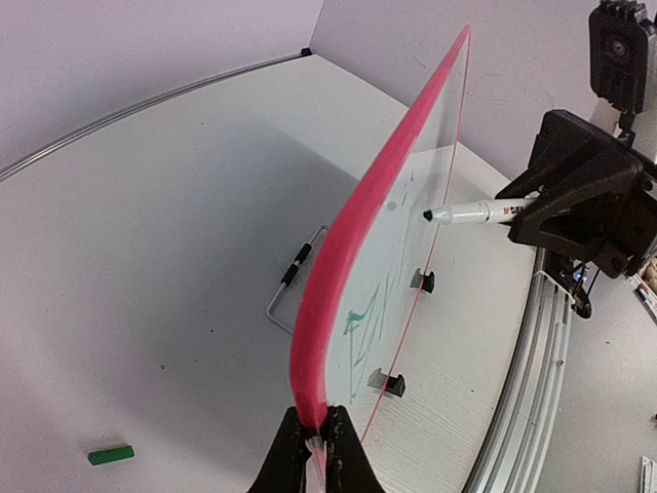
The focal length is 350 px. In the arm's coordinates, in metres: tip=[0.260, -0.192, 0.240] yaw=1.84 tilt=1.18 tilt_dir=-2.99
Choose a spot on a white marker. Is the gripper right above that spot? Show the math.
White marker: at (485, 211)
Spot straight below the gripper: (320, 417)
Offset right in the picture ≈ 0.062 m
Offset up in the picture ≈ 0.074 m
Picture right, in the arm's axes = (cos(yaw), sin(yaw)) = (cos(1.84), sin(1.84)) = (-0.266, 0.964)
Picture up, in the arm's axes = (-sin(yaw), cos(yaw)) = (-0.964, -0.266)
Move = offset right × picture right + offset up × picture up = 0.062 × (-0.266, 0.964) + 0.074 × (-0.964, -0.266) = (-0.088, 0.040) m
Target = tip + move = (0.260, -0.192) + (-0.088, 0.040) = (0.172, -0.152) m
Distance to move = √((-0.088)² + 0.040²) = 0.097 m
Lined up (within 0.02 m)? 0.097 ≥ 0.02, so no
